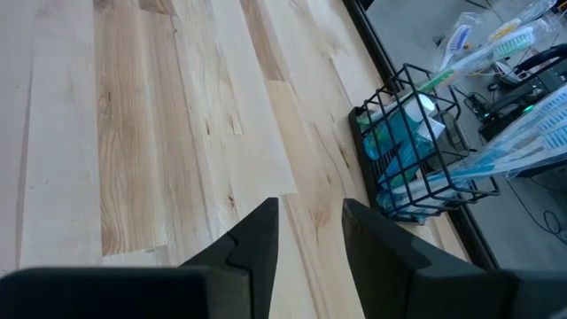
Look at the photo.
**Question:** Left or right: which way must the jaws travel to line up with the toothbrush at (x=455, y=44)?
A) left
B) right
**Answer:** B) right

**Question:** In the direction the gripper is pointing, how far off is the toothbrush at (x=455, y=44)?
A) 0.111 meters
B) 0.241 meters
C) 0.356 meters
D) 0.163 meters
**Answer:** B) 0.241 meters

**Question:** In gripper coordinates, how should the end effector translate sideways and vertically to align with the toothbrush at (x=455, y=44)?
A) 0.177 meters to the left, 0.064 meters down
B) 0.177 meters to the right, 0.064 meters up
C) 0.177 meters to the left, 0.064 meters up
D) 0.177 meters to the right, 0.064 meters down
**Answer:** B) 0.177 meters to the right, 0.064 meters up

